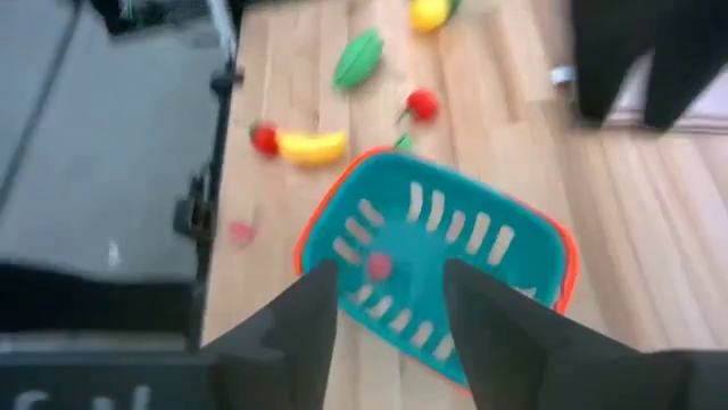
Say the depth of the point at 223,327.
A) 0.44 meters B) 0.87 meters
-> A
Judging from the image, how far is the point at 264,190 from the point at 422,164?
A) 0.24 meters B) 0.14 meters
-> A
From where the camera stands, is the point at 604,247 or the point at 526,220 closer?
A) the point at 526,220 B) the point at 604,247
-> A
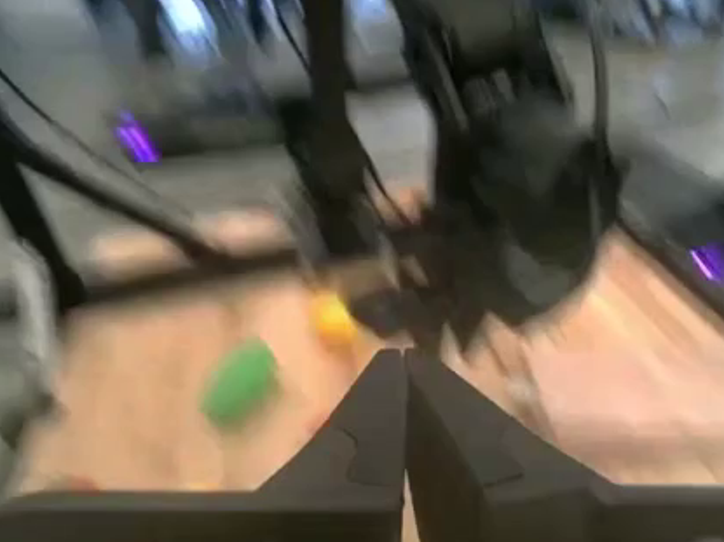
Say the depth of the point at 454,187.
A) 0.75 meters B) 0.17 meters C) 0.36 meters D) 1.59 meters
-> C
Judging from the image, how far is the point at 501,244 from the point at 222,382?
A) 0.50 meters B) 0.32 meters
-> B
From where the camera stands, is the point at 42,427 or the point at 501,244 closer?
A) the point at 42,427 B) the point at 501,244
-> B
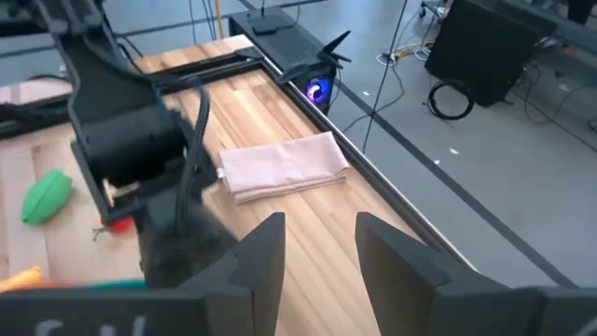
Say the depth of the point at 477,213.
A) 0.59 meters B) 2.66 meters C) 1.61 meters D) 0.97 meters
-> C
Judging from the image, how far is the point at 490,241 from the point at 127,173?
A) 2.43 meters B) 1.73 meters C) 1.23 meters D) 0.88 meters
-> B
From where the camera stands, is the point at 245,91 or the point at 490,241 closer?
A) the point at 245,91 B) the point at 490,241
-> A
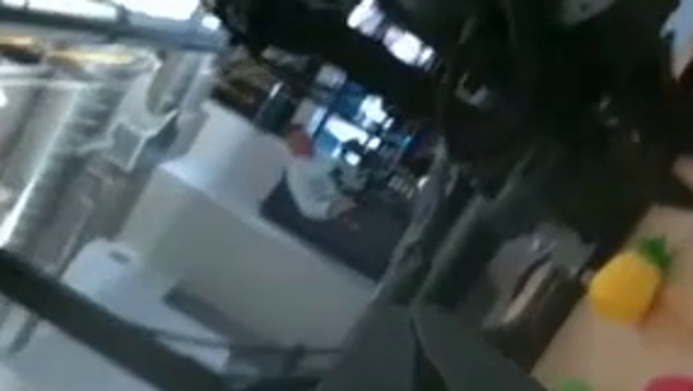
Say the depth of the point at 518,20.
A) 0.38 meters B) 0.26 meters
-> A
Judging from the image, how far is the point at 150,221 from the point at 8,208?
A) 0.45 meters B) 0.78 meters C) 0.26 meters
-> B
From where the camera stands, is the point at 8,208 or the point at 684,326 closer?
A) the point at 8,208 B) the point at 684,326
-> B
